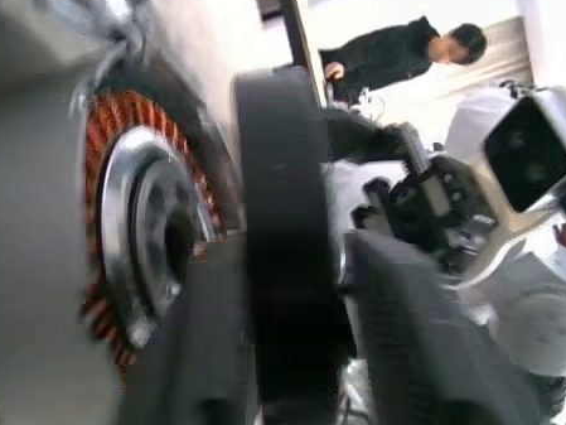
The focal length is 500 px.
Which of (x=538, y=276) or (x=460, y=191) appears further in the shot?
(x=538, y=276)

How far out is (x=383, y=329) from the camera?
73 mm

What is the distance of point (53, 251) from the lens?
80 mm

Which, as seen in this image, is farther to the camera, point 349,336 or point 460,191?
point 460,191

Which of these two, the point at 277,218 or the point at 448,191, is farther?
the point at 448,191

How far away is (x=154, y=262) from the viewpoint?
0.336 ft

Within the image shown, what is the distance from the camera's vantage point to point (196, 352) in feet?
0.21

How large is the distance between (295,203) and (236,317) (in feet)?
0.08

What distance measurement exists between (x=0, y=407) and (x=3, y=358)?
0.01m

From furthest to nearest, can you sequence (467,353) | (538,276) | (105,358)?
1. (538,276)
2. (105,358)
3. (467,353)

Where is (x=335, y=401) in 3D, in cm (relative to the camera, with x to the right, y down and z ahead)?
(1.0, 3.5, 9.2)

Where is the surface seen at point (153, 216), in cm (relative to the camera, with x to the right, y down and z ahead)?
(-2.9, 0.1, 10.8)

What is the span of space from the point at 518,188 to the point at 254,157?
0.17 meters

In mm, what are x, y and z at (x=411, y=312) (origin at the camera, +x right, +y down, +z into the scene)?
(17, 14, 69)

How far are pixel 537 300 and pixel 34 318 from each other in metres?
0.31

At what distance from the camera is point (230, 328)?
2.68 inches

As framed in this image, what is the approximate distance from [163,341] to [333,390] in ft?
0.12

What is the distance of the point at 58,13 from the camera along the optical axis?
0.278 feet

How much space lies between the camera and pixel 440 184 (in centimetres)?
23.8

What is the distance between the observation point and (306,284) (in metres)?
0.09

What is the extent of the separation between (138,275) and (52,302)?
0.02 metres

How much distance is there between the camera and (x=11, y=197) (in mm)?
80

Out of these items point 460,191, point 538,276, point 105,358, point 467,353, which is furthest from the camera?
point 538,276
